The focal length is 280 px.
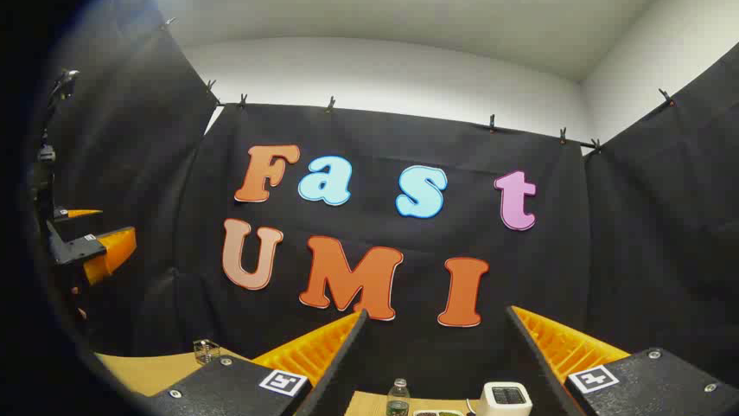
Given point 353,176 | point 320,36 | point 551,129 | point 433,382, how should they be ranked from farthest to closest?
point 320,36
point 551,129
point 353,176
point 433,382

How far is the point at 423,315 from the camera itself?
2.900 ft

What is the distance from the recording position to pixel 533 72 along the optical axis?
1.83 meters

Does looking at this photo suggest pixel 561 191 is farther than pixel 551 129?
No

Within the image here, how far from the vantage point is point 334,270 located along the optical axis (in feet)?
3.20

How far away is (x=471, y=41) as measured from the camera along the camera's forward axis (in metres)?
1.84

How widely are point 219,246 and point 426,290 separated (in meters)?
0.86

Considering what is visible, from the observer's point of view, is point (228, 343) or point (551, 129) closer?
point (228, 343)

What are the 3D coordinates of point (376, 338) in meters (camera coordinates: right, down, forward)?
(0.004, 0.500, 0.879)

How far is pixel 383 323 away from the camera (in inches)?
35.28

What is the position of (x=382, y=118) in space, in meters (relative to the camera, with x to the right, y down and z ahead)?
(0.043, -0.426, 1.139)

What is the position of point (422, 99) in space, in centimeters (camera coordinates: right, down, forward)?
(33.4, -84.4, 180.3)

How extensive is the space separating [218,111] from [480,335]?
1696 mm

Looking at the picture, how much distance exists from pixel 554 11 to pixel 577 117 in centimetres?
97.0

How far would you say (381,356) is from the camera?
852 millimetres

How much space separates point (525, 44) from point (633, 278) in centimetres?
208.6

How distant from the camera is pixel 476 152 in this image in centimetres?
103.9

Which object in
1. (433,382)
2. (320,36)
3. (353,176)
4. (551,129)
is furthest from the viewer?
(320,36)

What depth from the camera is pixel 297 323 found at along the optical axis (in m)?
0.93

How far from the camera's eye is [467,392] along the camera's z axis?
29.61 inches

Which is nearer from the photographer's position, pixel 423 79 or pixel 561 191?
pixel 561 191

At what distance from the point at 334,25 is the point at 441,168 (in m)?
2.02

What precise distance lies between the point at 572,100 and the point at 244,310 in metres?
2.62
